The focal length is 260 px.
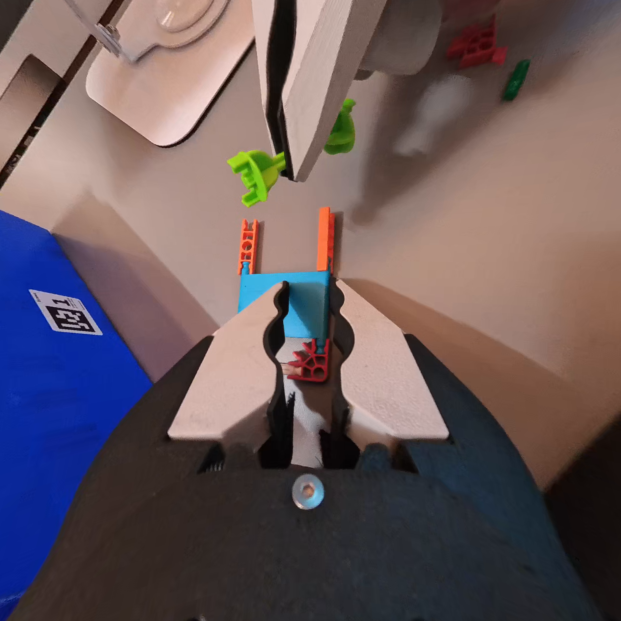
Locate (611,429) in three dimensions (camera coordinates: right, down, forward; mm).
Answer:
(123, 48, 106)

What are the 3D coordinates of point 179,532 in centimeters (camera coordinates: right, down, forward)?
(-2.2, 3.8, 4.4)

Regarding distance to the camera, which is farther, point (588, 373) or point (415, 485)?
point (588, 373)

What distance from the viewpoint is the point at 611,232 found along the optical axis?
0.385 feet

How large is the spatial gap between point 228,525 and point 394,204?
156mm

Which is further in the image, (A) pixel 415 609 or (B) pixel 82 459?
(B) pixel 82 459

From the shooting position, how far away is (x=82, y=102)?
26.0 cm

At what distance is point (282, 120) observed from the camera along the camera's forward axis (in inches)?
3.69

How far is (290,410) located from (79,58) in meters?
0.42

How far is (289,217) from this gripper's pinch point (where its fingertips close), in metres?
0.05

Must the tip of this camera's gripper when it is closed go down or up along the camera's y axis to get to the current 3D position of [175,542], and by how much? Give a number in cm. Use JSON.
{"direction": "down", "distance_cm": 5.4}

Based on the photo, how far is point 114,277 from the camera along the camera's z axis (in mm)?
210

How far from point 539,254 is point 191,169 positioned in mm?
232

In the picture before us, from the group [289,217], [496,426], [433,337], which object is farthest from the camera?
[289,217]

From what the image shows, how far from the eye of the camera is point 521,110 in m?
0.14

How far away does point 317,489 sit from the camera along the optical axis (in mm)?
51

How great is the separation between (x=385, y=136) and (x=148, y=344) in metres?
0.21

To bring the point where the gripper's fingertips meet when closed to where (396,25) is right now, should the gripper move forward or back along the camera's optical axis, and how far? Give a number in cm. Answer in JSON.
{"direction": "back", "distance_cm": 6.3}

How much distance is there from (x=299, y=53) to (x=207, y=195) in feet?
0.44

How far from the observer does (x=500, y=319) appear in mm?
126

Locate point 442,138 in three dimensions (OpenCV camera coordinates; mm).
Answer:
(74, -97, 147)

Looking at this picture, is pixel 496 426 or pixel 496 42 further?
pixel 496 42

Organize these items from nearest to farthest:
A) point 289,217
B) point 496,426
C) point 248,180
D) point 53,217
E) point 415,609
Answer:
point 415,609 → point 496,426 → point 248,180 → point 289,217 → point 53,217

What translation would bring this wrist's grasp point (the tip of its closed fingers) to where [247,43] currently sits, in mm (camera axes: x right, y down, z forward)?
(-48, -188, 47)

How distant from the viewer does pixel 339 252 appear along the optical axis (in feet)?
0.51

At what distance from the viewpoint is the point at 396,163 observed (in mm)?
153

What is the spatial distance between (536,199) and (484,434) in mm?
127
